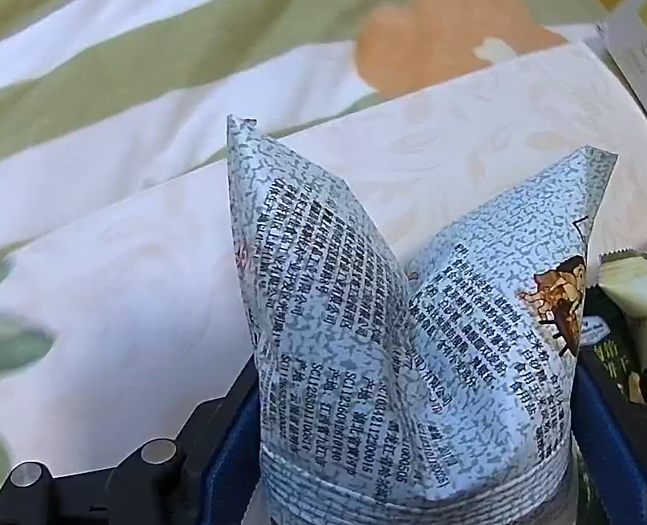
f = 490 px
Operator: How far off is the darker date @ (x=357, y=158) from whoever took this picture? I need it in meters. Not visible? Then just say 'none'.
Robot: none
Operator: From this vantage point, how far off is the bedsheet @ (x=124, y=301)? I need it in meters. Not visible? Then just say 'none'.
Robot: The bedsheet @ (x=124, y=301) sits about 0.152 m away.
